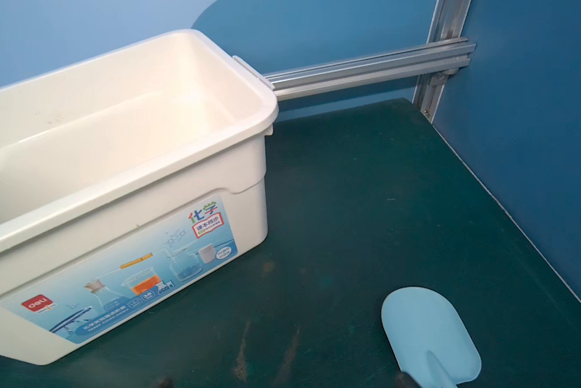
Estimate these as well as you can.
If the robot grabbed at the view's centre and missed the white plastic storage bin at 53,263, which way should the next attempt move, left or right?
Left
Could the gripper sweep through the whole right half of the photo and hit the printed label at 116,283?
No
A crop window starts centred on the image; to bring it closer to the printed label at 116,283, should it slide right or left?
Left
